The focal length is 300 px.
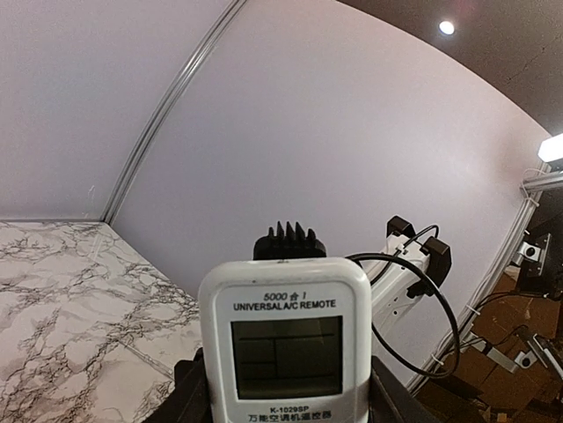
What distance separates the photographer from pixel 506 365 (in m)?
0.579

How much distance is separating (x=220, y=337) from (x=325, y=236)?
655 mm

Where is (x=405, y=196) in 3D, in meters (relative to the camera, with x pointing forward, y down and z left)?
(0.693, -0.053, -0.290)

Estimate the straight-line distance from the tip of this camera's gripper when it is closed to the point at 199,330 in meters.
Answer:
0.583

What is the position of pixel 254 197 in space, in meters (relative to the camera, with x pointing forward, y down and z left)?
(0.756, -0.051, 0.083)

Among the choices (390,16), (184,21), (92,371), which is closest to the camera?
(92,371)

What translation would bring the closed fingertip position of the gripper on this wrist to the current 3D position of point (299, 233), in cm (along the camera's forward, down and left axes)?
(5.6, -4.5, -0.5)

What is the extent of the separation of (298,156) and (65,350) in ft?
2.130

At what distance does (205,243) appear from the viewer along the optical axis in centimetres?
77.5

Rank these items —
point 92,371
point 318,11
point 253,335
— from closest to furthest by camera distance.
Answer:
point 253,335 < point 92,371 < point 318,11

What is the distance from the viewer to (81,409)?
259 millimetres

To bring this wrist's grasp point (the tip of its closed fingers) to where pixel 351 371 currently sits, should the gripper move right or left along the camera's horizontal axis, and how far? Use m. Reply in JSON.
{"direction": "right", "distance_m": 0.018}

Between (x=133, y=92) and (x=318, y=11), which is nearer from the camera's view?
(x=133, y=92)

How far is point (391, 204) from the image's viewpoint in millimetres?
698

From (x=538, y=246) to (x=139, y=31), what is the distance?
45.09 inches

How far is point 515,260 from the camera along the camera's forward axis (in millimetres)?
615

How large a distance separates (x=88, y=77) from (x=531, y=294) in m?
1.164

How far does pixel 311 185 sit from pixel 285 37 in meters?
0.447

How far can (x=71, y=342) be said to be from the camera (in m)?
0.345

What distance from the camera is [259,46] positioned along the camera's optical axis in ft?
2.519

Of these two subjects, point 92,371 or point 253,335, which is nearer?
point 253,335

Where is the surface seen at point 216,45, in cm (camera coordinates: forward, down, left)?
(79.4, -52.9, 21.6)

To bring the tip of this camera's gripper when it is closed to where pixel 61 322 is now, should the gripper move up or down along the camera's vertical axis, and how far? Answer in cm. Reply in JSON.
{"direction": "down", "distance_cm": 11.5}

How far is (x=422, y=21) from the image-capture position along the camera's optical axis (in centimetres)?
170.4

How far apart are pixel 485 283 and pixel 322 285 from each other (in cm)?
76.2

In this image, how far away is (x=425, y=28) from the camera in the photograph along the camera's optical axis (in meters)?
1.741
